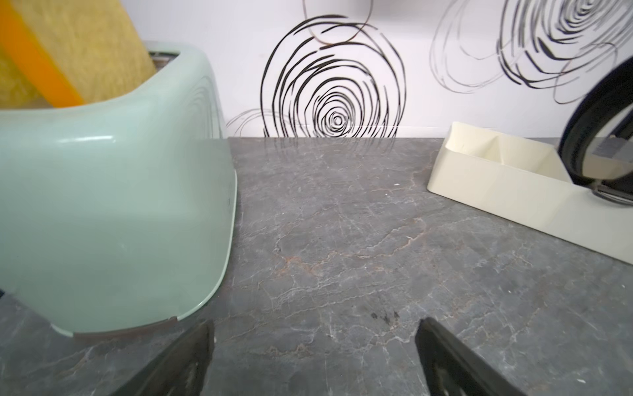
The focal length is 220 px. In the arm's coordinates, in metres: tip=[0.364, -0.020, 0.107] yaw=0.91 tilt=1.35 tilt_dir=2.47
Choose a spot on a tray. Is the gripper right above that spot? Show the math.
Tray: pixel (496, 178)
Where the gripper would land: (305, 391)
Offset right in the picture ≈ 0.245 m
Offset up in the picture ≈ 0.200 m
Picture right, in the arm's axes = (cos(yaw), sin(yaw)) = (cos(0.91), sin(0.91)) = (0.614, 0.790)
Picture up, in the arm's axes = (-sin(yaw), cos(yaw)) = (-0.790, 0.614)
Move = offset right × picture right + offset up × picture up = 0.245 × (0.614, 0.790) + 0.200 × (-0.790, 0.614) = (-0.008, 0.316) m
Goal = tip + move = (0.364, -0.020) + (-0.008, 0.316) = (0.356, 0.296) m
Length of the move = √((-0.008)² + 0.316²) = 0.316 m
Lined up (within 0.02 m)? 0.316 ≥ 0.02, so no
